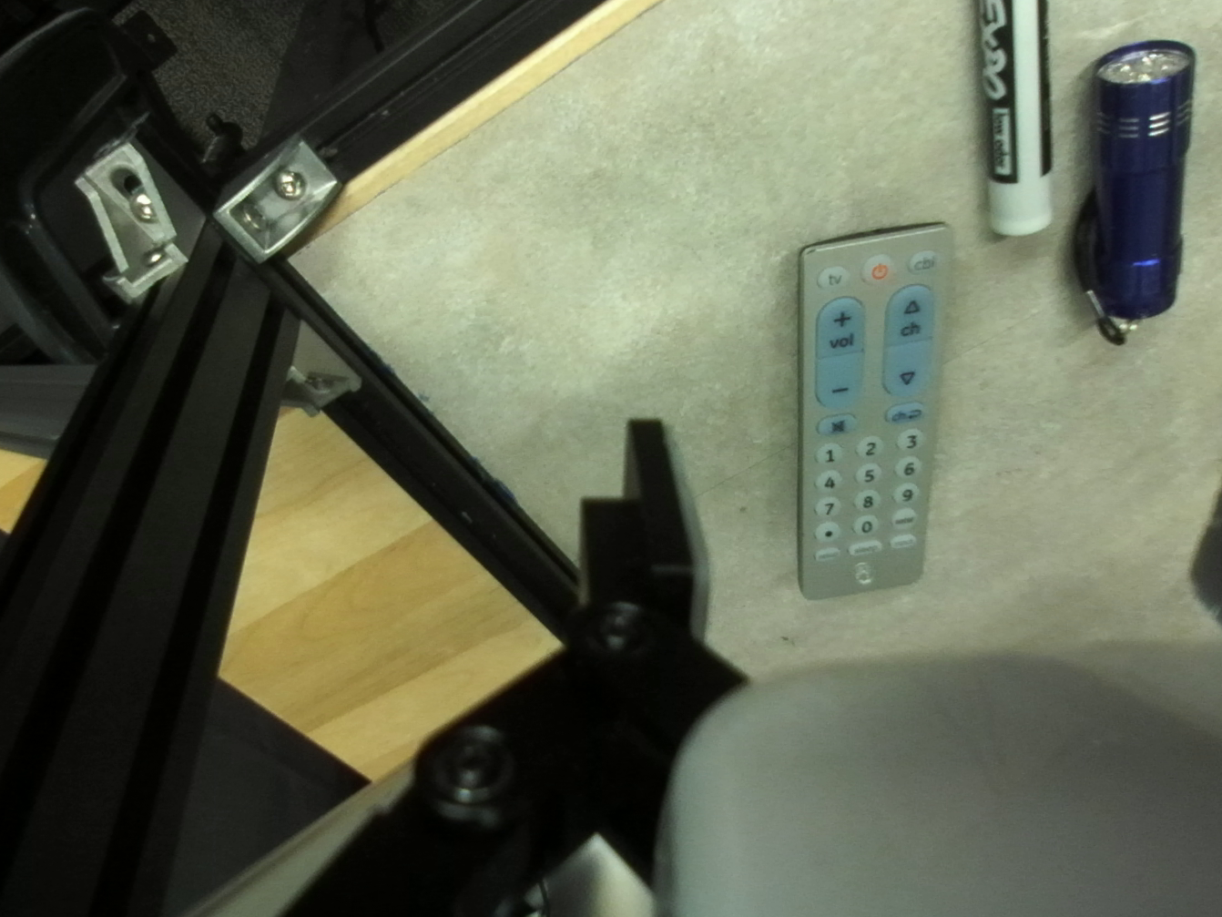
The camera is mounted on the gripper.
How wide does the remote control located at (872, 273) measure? 47 millimetres
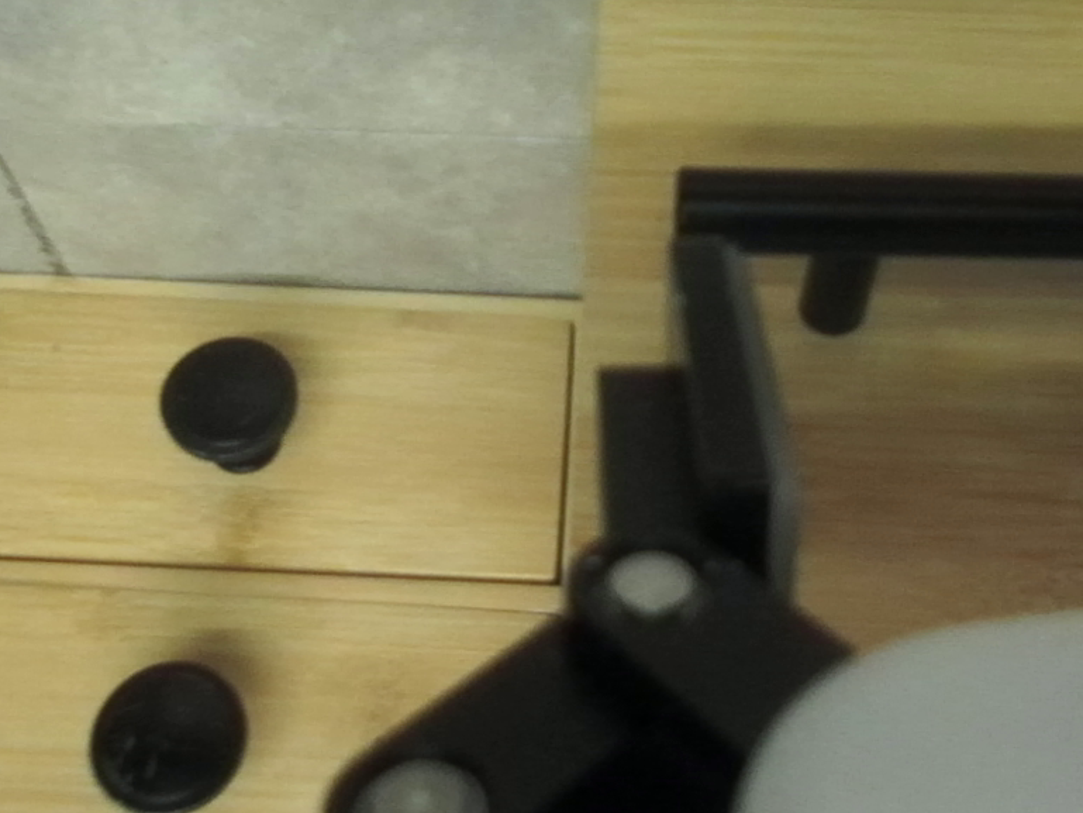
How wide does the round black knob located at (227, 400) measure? 30 millimetres
